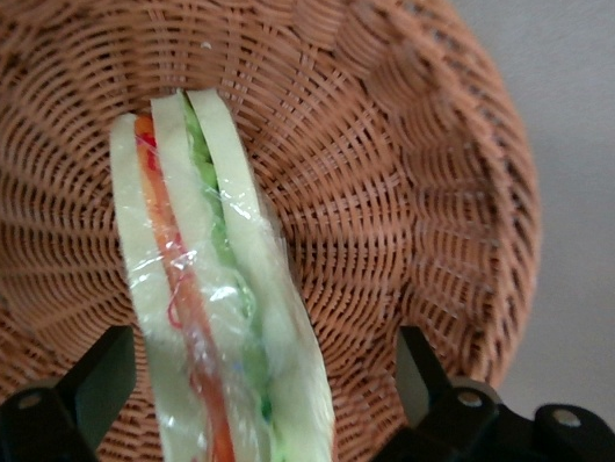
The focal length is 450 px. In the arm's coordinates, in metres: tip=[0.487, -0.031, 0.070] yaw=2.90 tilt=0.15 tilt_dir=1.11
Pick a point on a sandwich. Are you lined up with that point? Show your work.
Sandwich: pixel (201, 289)
Going straight down, the gripper lands at: (269, 333)
Offset right in the picture ≈ -0.019 m
Offset up in the picture ≈ 0.026 m
Picture right, in the arm's axes = (cos(yaw), sin(yaw)) = (cos(2.90), sin(2.90)) = (-0.971, 0.239)
Picture up, in the arm's axes = (-sin(yaw), cos(yaw)) = (-0.239, -0.971)
Move = offset right × picture right + offset up × picture up = -0.019 × (-0.971, 0.239) + 0.026 × (-0.239, -0.971) = (0.012, -0.030) m
New position = tip + move = (0.487, -0.031) + (0.012, -0.030) = (0.499, -0.061) m
Distance to move = √(0.012² + (-0.030)²) = 0.032 m
Lined up (within 0.02 m)? 0.032 ≥ 0.02, so no
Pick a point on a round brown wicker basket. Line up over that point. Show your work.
Round brown wicker basket: pixel (391, 137)
Going straight down, the gripper lands at: (269, 333)
Offset right in the picture ≈ 0.050 m
Offset up in the picture ≈ 0.060 m
Picture right, in the arm's axes = (cos(yaw), sin(yaw)) = (cos(2.90), sin(2.90)) = (-0.971, 0.239)
Picture up, in the arm's axes = (-sin(yaw), cos(yaw)) = (-0.239, -0.971)
Move = offset right × picture right + offset up × picture up = 0.050 × (-0.971, 0.239) + 0.060 × (-0.239, -0.971) = (-0.063, -0.046) m
New position = tip + move = (0.487, -0.031) + (-0.063, -0.046) = (0.424, -0.077) m
Distance to move = √((-0.063)² + (-0.046)²) = 0.078 m
Lined up before moving (within 0.02 m)? 0.078 ≥ 0.02, so no
